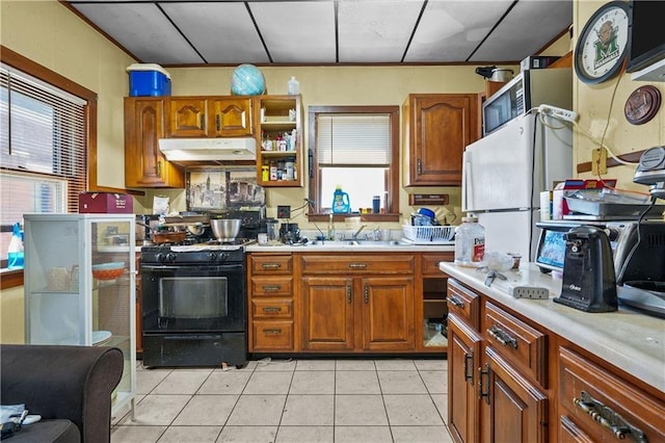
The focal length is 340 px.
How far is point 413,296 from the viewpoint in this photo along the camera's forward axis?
8.95 feet

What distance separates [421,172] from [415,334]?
1397 mm

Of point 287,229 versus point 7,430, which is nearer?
point 7,430

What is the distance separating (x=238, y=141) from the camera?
2877 millimetres

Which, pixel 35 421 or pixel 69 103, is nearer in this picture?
pixel 35 421

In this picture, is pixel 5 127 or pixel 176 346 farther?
pixel 176 346

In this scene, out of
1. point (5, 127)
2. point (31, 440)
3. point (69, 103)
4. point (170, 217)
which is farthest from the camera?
point (170, 217)

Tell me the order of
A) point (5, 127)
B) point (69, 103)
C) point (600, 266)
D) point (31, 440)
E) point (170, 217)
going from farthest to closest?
point (170, 217) > point (69, 103) > point (5, 127) > point (31, 440) > point (600, 266)

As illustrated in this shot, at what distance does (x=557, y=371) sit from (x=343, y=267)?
1.96 meters

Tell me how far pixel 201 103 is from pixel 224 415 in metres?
2.50

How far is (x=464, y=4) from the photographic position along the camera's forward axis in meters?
2.44

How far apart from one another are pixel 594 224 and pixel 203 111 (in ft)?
9.77

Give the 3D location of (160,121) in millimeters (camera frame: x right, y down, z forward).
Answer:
(-1550, -904, 3053)

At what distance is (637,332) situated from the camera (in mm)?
671

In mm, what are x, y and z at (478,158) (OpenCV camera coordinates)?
(1015, -437, 2354)

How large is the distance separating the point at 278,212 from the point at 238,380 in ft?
5.01

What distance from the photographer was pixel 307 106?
3.36m

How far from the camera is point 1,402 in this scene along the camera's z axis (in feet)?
3.87

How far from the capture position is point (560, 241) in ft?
3.98

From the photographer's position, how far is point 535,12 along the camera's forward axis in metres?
2.54

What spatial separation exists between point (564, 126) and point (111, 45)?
3.45m

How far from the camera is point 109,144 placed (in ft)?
9.48

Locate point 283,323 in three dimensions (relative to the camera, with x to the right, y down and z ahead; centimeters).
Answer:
(-40, 83, 273)
